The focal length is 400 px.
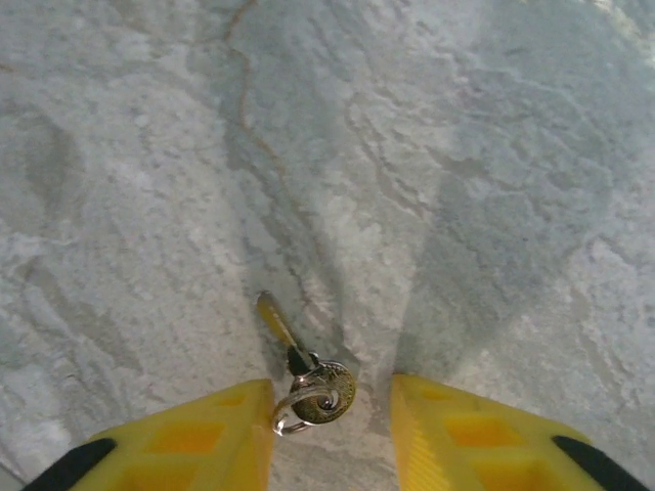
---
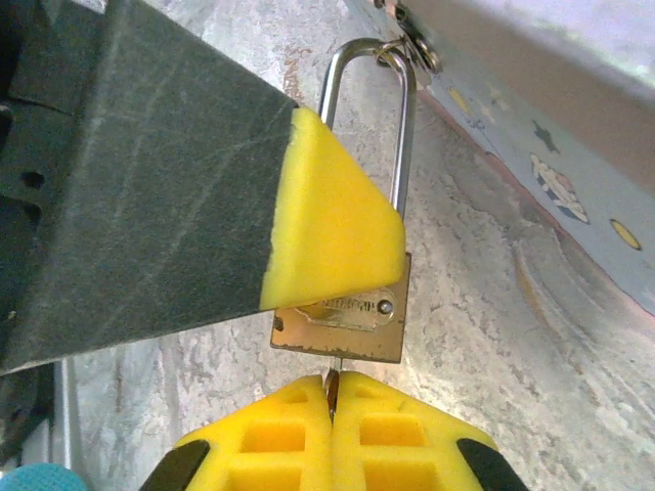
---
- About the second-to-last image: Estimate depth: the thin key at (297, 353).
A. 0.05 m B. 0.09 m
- B.
